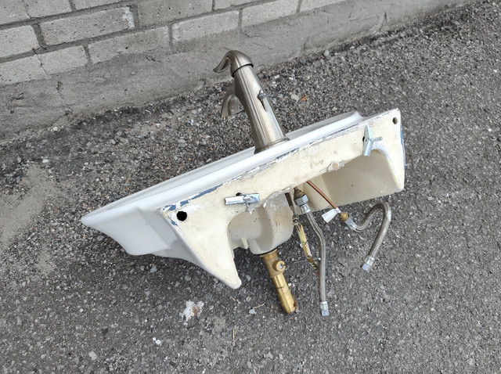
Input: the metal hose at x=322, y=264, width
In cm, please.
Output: 1.2
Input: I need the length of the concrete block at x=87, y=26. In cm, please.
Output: 18.6
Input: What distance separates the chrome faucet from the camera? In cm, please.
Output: 104.7
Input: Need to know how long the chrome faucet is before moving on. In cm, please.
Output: 18.7
